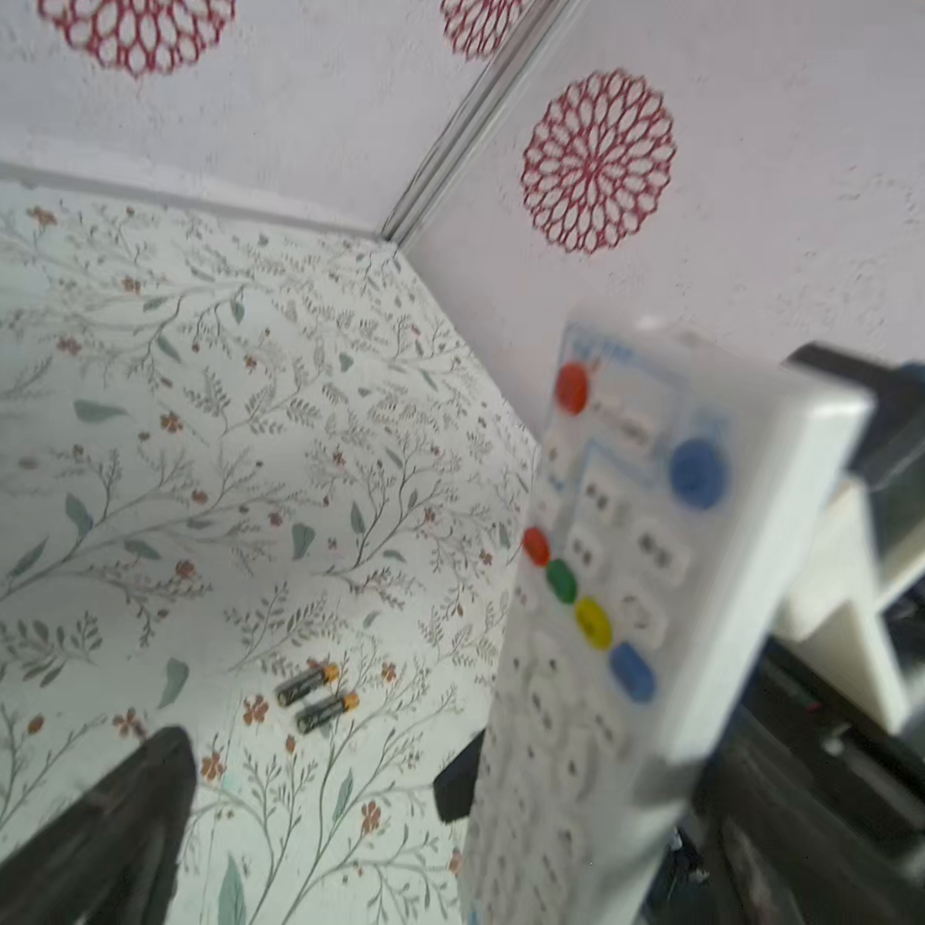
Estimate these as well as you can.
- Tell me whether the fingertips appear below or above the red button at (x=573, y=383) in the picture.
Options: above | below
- below
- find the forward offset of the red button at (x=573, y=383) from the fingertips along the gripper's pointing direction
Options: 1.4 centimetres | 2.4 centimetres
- 2.4 centimetres
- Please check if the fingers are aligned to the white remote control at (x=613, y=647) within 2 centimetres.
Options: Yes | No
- No
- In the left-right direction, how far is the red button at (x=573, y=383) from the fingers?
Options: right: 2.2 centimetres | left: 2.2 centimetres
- right: 2.2 centimetres
